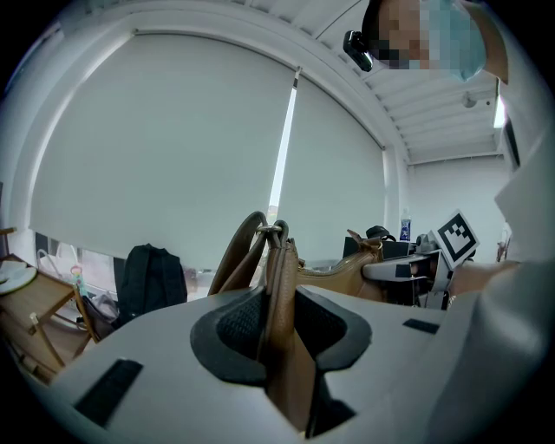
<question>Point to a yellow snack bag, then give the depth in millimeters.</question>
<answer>not found</answer>
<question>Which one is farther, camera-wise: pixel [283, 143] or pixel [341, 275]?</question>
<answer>pixel [283, 143]</answer>
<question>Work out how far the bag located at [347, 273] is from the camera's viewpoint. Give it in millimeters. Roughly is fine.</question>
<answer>169 mm</answer>
